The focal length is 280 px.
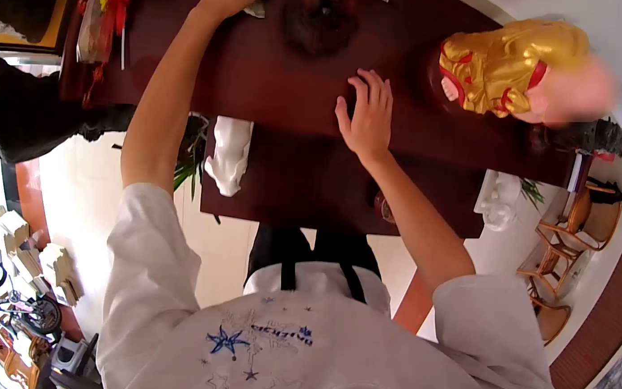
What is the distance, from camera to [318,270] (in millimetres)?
637

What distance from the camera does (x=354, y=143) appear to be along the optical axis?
0.493m

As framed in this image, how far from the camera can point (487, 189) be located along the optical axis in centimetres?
92.4

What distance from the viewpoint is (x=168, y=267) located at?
236 millimetres

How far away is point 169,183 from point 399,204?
1.139 ft

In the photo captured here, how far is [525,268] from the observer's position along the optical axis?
2203mm

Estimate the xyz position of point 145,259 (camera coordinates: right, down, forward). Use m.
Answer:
(-0.153, 0.065, 0.218)

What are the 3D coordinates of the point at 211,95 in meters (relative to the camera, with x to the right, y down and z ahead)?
(-0.225, -0.218, 0.560)

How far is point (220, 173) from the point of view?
589 mm

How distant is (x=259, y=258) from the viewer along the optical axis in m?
0.751

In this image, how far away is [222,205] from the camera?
32.33 inches

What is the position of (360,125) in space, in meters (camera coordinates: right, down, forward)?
(0.089, -0.123, 0.479)

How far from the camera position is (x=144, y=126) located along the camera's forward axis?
0.290 m

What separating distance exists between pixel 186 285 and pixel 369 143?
376mm

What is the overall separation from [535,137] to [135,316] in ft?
2.824
